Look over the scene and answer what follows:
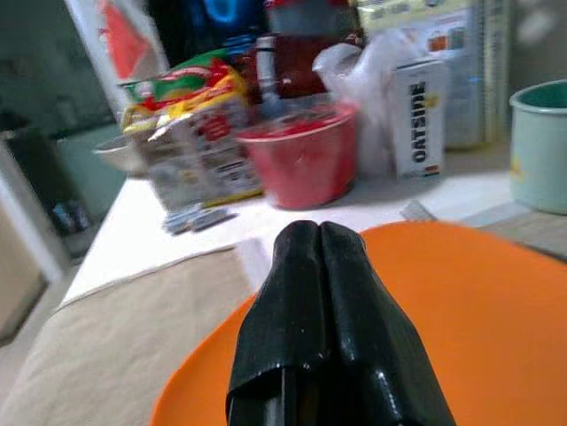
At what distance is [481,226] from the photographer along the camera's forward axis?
0.274m

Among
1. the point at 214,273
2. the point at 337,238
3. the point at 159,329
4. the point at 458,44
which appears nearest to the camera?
the point at 337,238

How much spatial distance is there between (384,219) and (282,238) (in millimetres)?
244

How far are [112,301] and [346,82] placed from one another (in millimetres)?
290

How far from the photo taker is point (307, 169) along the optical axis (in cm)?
35.4

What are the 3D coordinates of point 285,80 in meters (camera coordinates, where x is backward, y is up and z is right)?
(-0.438, 0.160, 0.000)

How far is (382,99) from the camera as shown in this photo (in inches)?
13.37

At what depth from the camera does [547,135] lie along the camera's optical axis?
0.243m

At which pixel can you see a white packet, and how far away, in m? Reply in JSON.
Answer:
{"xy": [416, 116], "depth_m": 0.340}

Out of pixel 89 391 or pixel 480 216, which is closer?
pixel 89 391

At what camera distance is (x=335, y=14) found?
1.529 ft

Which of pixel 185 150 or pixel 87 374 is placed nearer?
pixel 87 374

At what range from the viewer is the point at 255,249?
0.326 m

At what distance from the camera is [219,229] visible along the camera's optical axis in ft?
1.260

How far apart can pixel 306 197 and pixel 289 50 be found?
193 mm

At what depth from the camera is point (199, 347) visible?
0.209m

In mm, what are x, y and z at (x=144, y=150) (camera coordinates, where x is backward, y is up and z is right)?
(-418, 71, -165)

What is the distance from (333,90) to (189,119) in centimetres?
16.3
